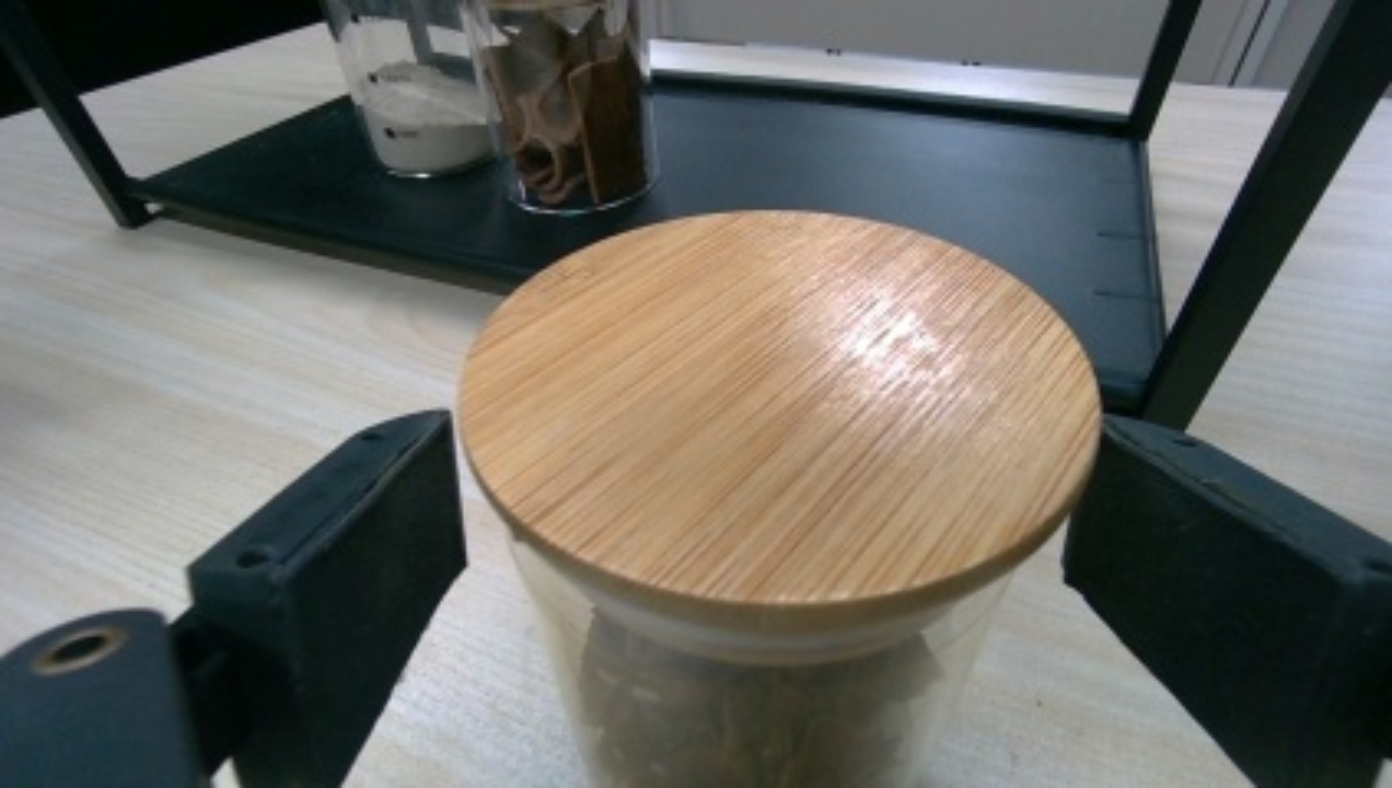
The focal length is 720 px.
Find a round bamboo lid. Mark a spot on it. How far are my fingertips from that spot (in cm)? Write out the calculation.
Where the fingertips would meet: at (751, 436), depth ≈ 11.2 cm
Round bamboo lid: at (779, 412), depth ≈ 7.0 cm
Ahead = object depth - fingertip depth = 7.0 - 11.2 = -4.2 cm
Right of the fingertips ≈ 0.0 cm
Down from the fingertips ≈ -0.5 cm
Distance = √(ahead² + right² + down²) = √((-4.2)² + 0.0² + (-0.5)²) = 4.2 cm
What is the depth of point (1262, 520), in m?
0.067
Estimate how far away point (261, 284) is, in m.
0.262
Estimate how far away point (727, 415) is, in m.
0.070
